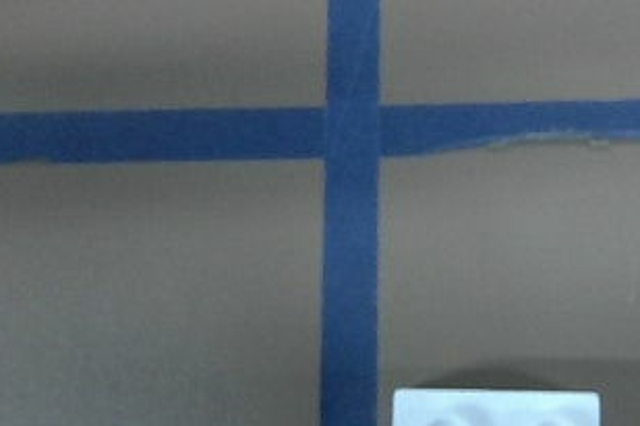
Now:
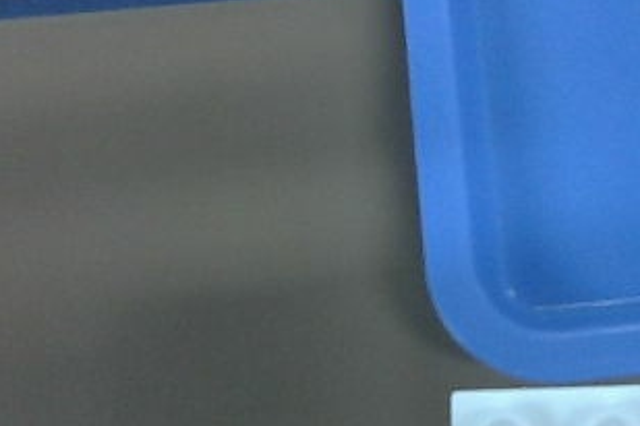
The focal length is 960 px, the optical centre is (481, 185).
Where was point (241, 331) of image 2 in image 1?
out of view
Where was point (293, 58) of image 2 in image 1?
out of view
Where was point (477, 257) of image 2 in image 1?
out of view
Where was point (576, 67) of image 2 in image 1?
out of view
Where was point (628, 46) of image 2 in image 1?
out of view
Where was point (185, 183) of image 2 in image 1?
out of view
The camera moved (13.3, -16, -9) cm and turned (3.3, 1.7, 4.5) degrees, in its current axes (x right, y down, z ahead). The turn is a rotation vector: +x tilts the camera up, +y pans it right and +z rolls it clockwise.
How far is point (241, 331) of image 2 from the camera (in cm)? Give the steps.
Match in image 1: out of view, so can't triangulate
Depth ≈ 30.1 cm
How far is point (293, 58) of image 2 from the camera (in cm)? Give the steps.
Match in image 1: out of view, so can't triangulate
Depth ≈ 32.8 cm
